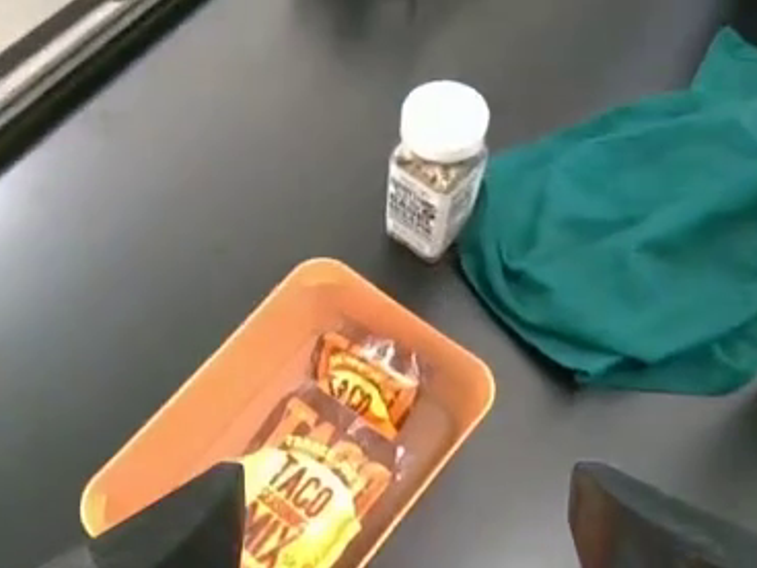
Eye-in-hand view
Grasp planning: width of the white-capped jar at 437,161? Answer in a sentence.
Measured across, the white-capped jar at 437,161 comes to 5.1 cm.

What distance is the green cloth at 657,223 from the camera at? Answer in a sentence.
The range from the camera to the green cloth at 657,223 is 39.4 cm.

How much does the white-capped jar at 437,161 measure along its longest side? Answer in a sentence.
The overall length of the white-capped jar at 437,161 works out to 10.7 cm.

